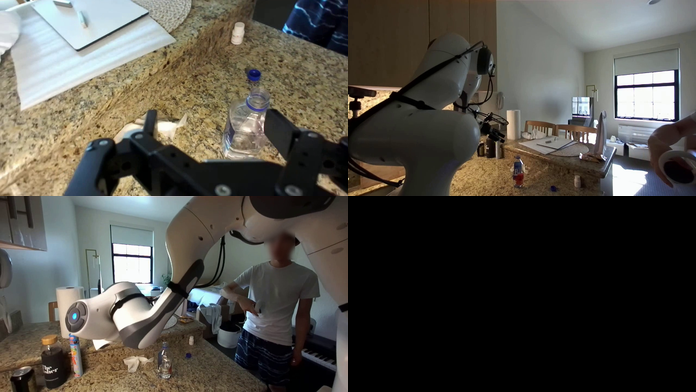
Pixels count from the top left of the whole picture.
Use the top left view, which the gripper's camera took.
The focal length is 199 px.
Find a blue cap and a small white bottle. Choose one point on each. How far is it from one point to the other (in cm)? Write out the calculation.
Blue cap: pixel (254, 75), depth ~ 50.9 cm
Small white bottle: pixel (238, 34), depth ~ 56.8 cm
Difference in the image plane ~ 12.7 cm
Depth difference = 56.8 - 50.9 = 5.9 cm
Distance = sqrt(difference in the image plane**2 + depth difference**2) = sqrt(12.7**2 + 5.9**2) = 14.0 cm
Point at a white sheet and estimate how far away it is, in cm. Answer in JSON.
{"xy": [81, 68], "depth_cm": 38.7}
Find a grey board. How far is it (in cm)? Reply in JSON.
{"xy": [100, 19], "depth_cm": 48.8}
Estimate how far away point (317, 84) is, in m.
0.492
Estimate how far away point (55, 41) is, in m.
0.450
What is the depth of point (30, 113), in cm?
34.2
